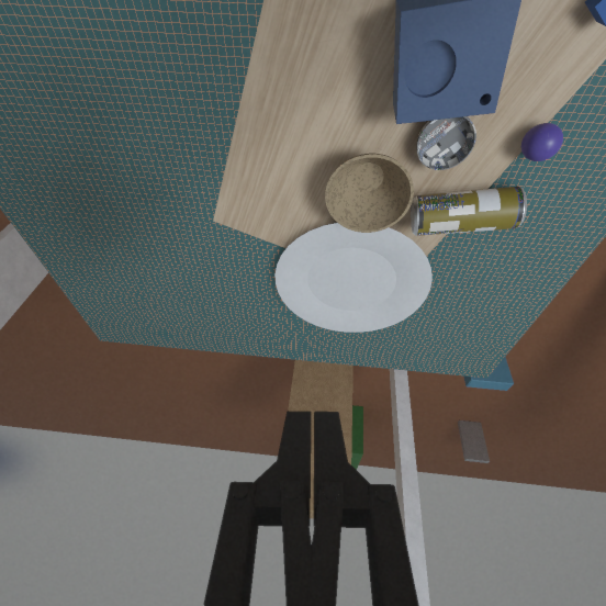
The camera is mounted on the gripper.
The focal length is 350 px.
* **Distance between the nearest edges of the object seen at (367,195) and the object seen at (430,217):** 1.5 cm
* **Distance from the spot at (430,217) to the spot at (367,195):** 9.2 cm
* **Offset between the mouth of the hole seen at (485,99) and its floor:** 1.6 cm
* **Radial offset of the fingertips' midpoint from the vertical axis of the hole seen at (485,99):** 13.7 cm
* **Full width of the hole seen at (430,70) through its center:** 4.6 cm
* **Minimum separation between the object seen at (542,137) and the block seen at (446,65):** 6.8 cm
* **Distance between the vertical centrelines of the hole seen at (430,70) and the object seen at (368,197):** 14.4 cm
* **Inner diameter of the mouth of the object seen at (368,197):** 10.2 cm
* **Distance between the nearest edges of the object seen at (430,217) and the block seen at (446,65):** 10.9 cm
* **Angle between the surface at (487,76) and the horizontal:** 0 deg
